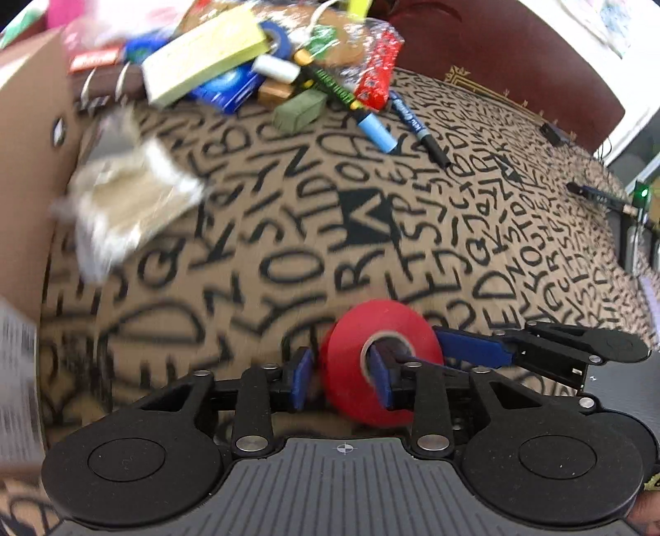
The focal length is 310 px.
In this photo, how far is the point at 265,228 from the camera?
19.9 centimetres

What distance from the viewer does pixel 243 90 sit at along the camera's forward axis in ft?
0.775

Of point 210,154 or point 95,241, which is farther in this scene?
point 210,154

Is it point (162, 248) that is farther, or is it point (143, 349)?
point (162, 248)

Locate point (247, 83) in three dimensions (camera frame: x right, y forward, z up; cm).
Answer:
(-8.8, 23.4, 18.3)

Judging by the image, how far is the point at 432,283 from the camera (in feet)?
0.728

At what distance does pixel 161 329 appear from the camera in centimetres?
14.8

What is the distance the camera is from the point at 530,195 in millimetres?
361

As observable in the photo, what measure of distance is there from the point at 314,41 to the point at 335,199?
0.600 feet

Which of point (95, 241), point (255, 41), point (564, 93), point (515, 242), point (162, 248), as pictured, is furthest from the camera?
point (564, 93)

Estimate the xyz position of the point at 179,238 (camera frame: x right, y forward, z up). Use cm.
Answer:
(-10.4, 17.6, 2.7)

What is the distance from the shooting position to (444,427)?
0.063 metres

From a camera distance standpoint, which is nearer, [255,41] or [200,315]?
[200,315]

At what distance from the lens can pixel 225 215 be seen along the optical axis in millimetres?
194

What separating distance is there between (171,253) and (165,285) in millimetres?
22

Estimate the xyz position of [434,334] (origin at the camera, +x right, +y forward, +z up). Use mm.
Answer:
(56, 180, -33)

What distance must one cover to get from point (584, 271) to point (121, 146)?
51.2 centimetres

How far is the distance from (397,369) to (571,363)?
0.319 ft

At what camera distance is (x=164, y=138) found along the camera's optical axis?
21.1 cm

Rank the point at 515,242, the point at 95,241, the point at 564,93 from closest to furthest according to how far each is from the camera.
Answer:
the point at 95,241 < the point at 515,242 < the point at 564,93

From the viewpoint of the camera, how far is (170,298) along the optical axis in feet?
0.515

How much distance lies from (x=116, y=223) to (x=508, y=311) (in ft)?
0.969

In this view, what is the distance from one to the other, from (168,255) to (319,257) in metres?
0.099
